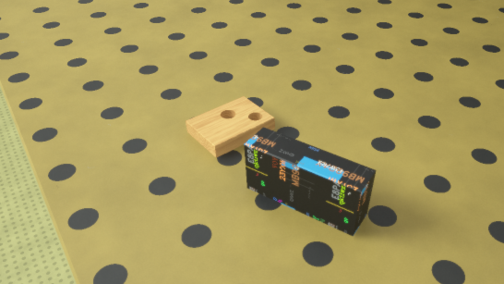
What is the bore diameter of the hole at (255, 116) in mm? 12 mm
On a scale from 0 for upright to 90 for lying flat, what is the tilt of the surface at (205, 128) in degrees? 90 deg
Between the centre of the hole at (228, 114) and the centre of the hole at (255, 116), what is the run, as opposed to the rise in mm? 24 mm
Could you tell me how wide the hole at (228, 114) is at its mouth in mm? 14 mm
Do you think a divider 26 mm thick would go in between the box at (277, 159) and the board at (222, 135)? yes
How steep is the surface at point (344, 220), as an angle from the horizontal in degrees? 90 deg
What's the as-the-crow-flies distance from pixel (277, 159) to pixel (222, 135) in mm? 84 mm
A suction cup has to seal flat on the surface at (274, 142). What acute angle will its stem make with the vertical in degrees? 0 deg
